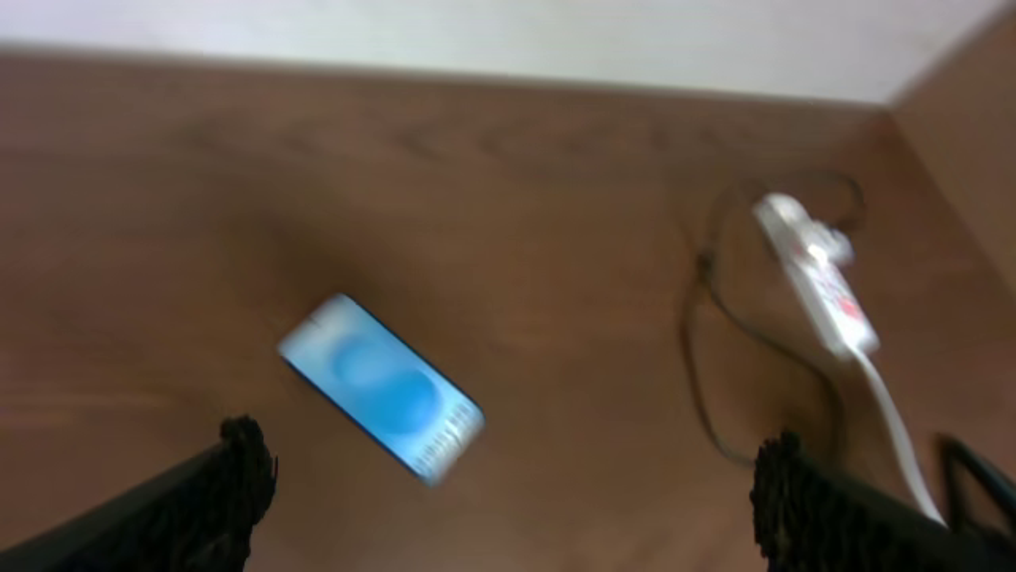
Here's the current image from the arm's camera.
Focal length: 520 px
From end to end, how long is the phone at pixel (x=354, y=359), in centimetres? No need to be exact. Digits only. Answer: 16
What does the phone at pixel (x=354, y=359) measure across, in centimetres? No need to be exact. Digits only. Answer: 7
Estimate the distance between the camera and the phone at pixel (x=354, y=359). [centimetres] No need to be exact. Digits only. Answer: 42
